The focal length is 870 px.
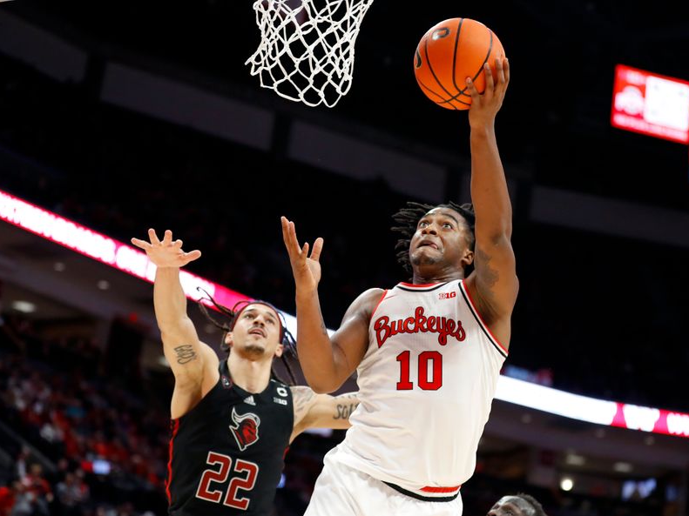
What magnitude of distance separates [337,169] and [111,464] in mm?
10256

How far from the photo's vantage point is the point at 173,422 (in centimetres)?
434

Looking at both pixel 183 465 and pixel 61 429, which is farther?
pixel 61 429

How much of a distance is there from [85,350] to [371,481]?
1272cm

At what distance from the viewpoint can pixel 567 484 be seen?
2141 centimetres

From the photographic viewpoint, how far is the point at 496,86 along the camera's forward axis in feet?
9.30

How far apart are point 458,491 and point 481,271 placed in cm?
85

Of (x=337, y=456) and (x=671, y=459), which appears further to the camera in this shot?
(x=671, y=459)

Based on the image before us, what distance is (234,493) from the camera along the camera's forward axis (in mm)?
4118

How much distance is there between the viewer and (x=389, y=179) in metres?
21.0

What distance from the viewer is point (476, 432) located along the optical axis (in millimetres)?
3066

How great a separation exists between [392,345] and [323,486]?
1.82 ft

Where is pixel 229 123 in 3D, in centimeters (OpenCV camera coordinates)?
(-251, -295, 1905)

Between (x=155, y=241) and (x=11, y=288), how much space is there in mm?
14892

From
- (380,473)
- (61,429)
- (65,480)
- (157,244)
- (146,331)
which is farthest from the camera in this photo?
(146,331)

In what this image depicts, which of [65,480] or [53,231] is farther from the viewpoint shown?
[53,231]

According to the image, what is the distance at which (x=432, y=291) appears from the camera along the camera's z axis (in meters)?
3.21

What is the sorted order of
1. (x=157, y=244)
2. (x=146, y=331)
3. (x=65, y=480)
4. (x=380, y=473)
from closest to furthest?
(x=380, y=473), (x=157, y=244), (x=65, y=480), (x=146, y=331)

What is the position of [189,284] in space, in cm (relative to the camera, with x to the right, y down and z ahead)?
(-224, 39, 1260)

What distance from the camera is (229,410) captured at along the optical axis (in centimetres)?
431

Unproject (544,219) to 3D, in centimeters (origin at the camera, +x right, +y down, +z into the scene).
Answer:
(507, -97, 2207)

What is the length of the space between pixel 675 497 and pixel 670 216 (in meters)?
7.00

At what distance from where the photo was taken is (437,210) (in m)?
3.36
